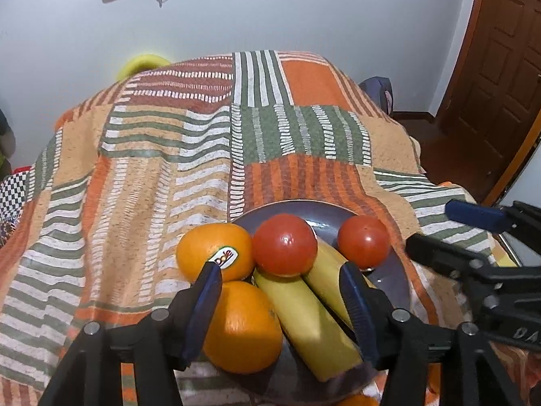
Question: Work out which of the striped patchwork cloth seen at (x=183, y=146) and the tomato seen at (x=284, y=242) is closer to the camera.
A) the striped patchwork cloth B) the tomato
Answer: B)

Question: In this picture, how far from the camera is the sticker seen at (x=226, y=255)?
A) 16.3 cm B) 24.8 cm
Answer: A)

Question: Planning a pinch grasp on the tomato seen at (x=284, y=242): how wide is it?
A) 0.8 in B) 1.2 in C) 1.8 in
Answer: C)

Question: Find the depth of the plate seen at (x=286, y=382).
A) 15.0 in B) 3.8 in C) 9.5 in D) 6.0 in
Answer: D)

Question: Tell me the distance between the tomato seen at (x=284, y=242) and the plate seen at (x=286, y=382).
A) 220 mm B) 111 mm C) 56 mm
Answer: B)

